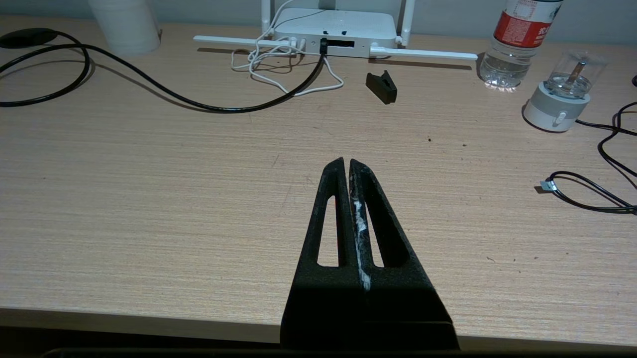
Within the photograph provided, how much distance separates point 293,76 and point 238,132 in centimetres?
16.1

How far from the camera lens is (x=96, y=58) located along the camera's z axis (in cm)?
52.7

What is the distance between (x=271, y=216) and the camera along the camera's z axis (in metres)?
0.307

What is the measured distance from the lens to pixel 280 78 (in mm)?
499

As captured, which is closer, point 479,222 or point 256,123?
point 479,222

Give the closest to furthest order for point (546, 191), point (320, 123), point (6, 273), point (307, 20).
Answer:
1. point (6, 273)
2. point (546, 191)
3. point (320, 123)
4. point (307, 20)

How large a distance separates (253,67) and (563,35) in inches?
23.94

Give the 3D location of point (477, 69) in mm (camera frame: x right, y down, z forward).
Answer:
(264, -190, 539)

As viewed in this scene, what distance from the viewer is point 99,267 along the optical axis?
26.7cm

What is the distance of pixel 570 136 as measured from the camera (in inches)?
16.29

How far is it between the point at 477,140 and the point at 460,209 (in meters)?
0.126

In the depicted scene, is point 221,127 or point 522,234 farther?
point 221,127

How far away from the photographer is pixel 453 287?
0.873ft

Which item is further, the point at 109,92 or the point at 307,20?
the point at 307,20

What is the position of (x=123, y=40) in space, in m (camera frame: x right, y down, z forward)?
(-0.326, -0.238, 0.532)

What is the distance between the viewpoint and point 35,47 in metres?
0.552

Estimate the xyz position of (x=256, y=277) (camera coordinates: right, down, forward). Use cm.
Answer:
(-5.2, 7.8, 26.5)

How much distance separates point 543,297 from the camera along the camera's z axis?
262mm

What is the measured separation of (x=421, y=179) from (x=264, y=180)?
0.169 meters

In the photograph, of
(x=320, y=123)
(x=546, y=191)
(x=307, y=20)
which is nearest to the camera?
(x=546, y=191)

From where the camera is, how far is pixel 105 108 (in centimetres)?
42.5

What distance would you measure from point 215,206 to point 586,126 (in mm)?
488

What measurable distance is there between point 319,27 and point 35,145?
1.463ft
